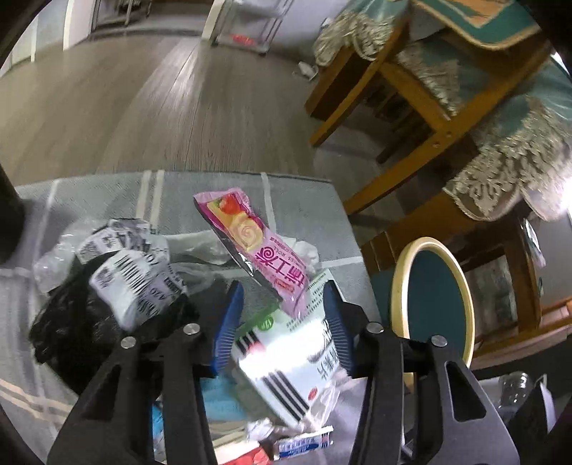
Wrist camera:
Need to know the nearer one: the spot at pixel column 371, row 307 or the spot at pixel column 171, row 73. the spot at pixel column 371, row 307
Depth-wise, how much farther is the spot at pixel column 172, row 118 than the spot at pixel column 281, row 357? ~41.1 cm
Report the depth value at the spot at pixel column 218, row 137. ~56.4 cm
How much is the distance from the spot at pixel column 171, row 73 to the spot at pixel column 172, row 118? ~34.9 cm
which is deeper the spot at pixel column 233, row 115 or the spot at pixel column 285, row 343 the spot at pixel column 233, row 115
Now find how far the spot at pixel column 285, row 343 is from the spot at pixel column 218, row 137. ~58.5 cm
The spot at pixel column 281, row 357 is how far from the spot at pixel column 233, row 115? ~71.4 cm
